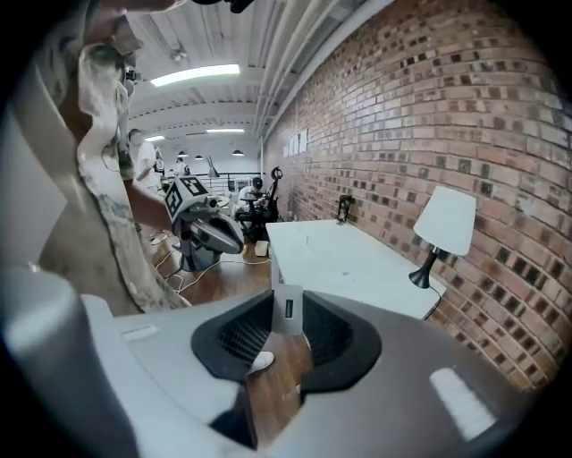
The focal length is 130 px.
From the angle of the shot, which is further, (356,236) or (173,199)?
(356,236)

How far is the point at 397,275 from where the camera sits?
421 millimetres

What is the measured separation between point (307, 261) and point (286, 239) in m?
0.196

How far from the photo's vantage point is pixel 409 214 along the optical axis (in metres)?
0.490

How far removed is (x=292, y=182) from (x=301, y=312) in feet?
6.949

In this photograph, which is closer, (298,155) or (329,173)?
(329,173)

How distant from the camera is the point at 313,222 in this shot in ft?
2.971

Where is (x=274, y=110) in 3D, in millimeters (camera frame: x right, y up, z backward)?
(-324, 2886, -2774)

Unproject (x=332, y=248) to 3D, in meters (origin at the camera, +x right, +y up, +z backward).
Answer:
(0.208, -0.106, -0.599)

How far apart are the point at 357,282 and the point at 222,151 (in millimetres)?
5017

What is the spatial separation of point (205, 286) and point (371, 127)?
1861 millimetres

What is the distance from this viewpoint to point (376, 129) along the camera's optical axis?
58.5cm

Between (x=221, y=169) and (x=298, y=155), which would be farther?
(x=221, y=169)

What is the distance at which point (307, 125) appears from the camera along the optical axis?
139.9 cm

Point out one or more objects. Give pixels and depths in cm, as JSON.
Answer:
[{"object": "small white charger", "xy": [286, 310], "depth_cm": 9.7}]

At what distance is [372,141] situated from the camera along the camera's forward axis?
2.085 feet

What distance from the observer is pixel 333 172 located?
1041mm

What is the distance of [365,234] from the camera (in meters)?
0.746
